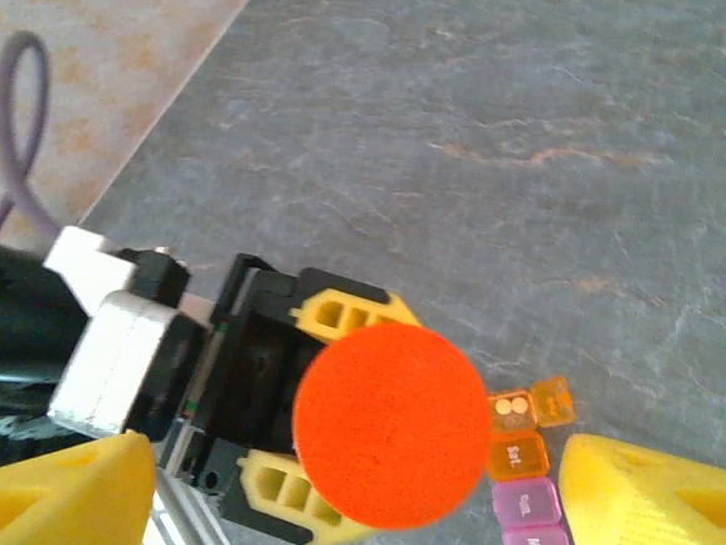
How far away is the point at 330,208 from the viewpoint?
18.83 inches

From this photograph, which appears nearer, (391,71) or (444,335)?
(444,335)

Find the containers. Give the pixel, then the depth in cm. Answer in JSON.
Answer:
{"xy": [525, 478], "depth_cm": 32.3}

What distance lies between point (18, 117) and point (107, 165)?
0.129 m

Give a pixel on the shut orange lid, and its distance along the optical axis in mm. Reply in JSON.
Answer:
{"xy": [517, 455], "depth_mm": 328}

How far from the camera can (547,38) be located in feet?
1.404

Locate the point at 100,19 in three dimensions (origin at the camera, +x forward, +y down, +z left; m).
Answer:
(0.600, -0.314, 0.327)

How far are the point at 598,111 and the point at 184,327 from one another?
369 millimetres

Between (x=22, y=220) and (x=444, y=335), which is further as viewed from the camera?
(x=22, y=220)

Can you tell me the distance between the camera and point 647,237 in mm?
351

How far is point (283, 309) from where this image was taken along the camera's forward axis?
0.654 feet

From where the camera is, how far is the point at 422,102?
466 millimetres

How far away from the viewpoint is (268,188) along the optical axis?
521 mm

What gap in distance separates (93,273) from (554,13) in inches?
17.28

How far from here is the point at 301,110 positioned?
0.532 meters

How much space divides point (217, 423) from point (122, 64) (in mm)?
624

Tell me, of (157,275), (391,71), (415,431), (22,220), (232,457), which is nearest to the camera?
(415,431)

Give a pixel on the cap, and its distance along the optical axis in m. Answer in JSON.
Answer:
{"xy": [391, 424], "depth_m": 0.118}

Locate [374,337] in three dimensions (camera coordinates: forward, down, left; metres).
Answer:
(0.125, 0.017, -0.003)

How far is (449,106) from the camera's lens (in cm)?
45.2

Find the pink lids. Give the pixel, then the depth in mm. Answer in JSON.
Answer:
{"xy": [530, 504], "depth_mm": 317}
